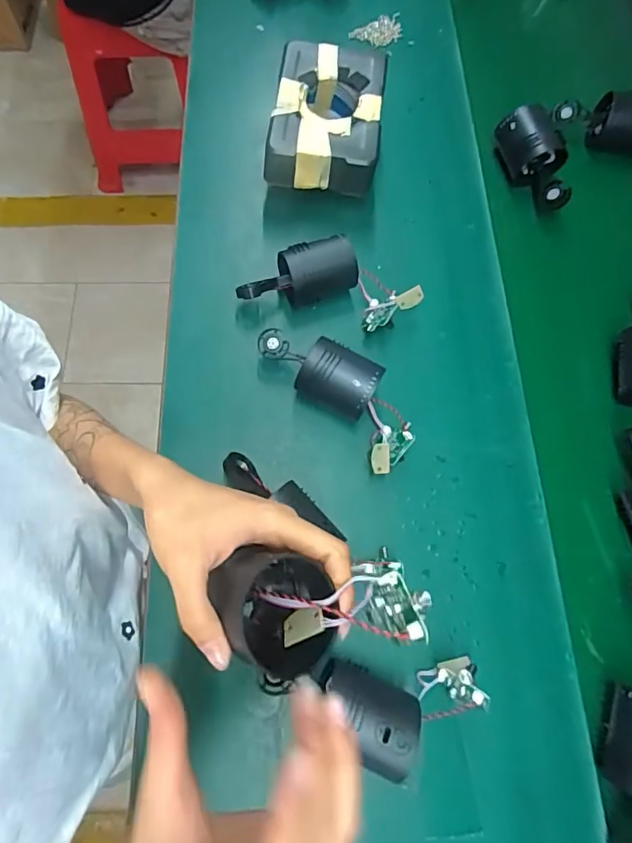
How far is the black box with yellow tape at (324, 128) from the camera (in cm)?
51.9
